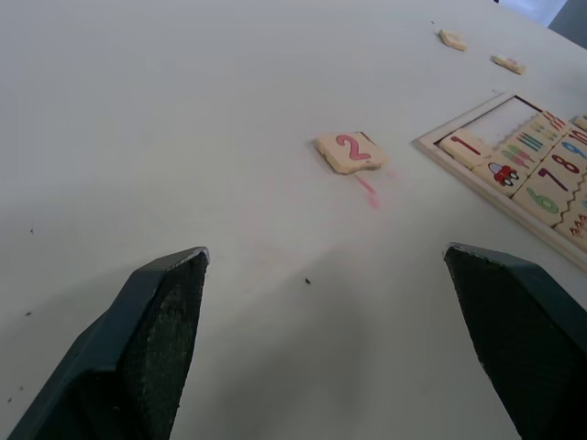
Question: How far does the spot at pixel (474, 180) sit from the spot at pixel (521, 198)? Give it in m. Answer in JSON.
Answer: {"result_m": 0.030}

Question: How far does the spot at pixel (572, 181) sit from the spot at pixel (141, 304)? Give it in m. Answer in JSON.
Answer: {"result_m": 0.290}

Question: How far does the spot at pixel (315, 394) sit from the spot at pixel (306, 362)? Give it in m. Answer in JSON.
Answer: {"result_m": 0.010}

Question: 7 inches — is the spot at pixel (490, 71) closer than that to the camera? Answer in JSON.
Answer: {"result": false}

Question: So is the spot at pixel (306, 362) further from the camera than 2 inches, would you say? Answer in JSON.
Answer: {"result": true}

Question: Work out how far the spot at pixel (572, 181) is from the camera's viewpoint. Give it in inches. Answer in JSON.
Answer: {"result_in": 9.7}

